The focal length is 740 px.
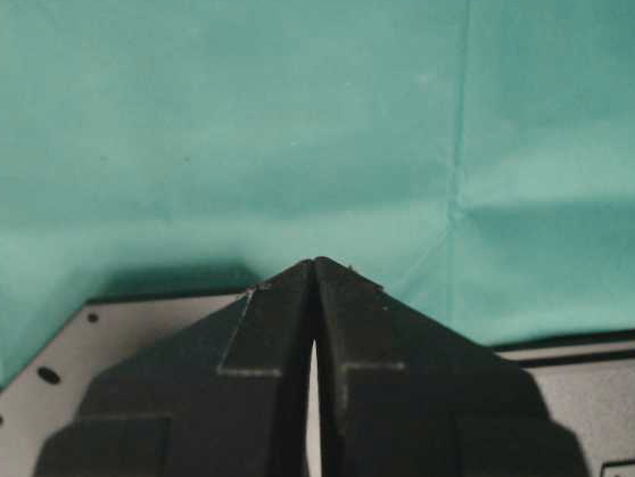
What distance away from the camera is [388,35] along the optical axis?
32.8 centimetres

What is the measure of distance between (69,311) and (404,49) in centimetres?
19.8

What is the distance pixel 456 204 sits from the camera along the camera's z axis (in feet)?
1.19

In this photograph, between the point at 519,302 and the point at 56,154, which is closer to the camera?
the point at 56,154

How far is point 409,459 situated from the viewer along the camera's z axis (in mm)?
71

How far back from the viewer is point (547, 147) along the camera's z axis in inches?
14.08

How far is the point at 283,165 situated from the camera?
34.4cm

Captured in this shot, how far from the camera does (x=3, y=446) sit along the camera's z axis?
0.35 m

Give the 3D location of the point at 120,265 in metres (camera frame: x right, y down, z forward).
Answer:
(-0.094, 0.013, 0.350)

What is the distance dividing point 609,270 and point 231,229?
0.649ft

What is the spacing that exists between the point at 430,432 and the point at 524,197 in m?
0.31

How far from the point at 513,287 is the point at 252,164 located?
0.15 m

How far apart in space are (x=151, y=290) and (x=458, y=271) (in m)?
0.15

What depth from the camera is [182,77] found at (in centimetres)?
32.3

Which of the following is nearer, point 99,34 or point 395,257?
point 99,34

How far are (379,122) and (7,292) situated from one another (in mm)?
192

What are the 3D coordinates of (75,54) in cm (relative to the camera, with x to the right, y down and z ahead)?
(-10.2, -7.8, 31.3)

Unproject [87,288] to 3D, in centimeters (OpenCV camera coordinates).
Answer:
(-11.0, 2.4, 35.1)

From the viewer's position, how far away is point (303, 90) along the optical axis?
332mm

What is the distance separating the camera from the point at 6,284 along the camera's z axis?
13.61 inches

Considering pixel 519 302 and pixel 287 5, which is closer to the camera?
pixel 287 5
